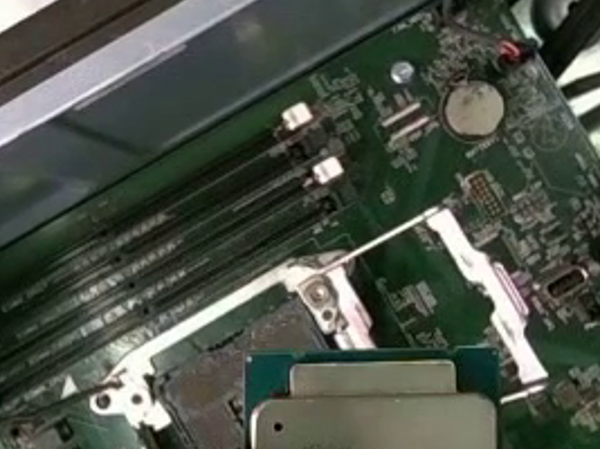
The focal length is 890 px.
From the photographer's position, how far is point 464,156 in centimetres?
30.7

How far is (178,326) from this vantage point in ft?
1.019

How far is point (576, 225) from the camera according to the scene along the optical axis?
305 mm

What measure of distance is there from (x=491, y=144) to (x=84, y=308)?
0.152 metres

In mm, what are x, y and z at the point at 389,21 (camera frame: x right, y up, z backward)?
(31, 71, -304)

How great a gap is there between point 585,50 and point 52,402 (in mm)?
228

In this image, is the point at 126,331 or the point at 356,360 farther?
the point at 126,331

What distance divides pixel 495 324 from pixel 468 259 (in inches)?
0.94

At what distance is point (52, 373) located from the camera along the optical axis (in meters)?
0.313

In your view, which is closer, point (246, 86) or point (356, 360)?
point (356, 360)

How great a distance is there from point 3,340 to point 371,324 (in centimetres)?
12.7

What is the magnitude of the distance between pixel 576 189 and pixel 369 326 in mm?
86

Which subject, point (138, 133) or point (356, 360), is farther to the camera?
point (138, 133)

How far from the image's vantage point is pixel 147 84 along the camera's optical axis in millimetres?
215

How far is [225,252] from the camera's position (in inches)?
12.21

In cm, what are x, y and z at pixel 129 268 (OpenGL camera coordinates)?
(-5.9, -1.5, -31.1)

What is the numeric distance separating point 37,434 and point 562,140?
0.207m

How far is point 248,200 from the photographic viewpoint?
30.9cm

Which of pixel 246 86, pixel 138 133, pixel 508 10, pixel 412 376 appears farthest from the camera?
pixel 508 10

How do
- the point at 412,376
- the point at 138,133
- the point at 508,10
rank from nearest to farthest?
the point at 412,376 < the point at 138,133 < the point at 508,10

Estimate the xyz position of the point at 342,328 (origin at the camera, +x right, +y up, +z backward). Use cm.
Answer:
(1.5, -3.5, -30.4)

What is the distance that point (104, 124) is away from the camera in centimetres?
23.3

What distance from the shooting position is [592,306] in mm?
302
